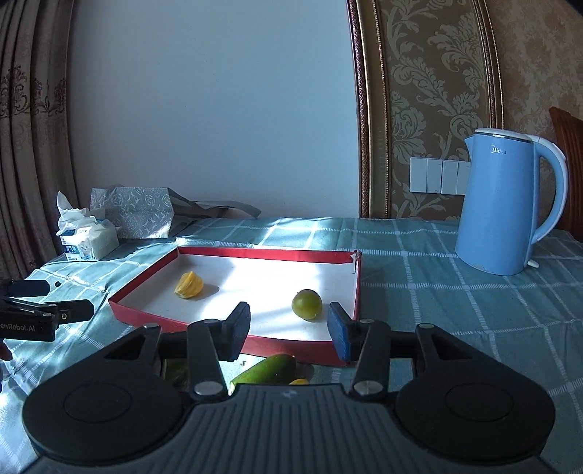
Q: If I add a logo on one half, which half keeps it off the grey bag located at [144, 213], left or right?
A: Right
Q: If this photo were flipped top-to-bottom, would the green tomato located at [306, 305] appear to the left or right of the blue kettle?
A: Left
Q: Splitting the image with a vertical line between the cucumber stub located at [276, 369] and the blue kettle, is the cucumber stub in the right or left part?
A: Left
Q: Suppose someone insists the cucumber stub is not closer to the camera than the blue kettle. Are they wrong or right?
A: Wrong
